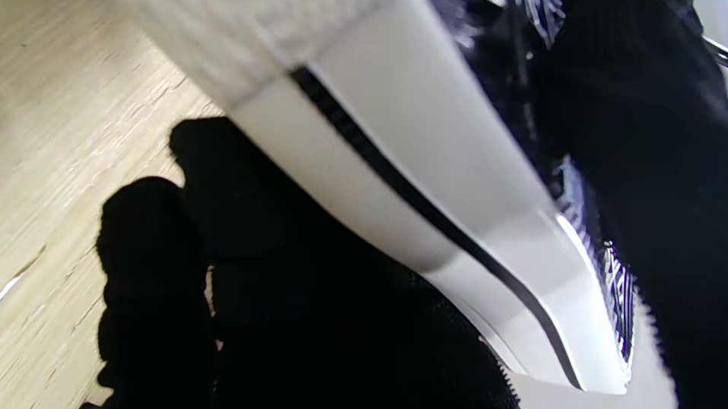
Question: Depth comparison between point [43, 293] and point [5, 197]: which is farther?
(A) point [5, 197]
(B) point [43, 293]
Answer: (B)

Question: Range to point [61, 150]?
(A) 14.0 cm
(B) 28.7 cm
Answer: (A)

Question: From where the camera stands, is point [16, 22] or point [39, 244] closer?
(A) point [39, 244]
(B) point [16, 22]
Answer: (B)

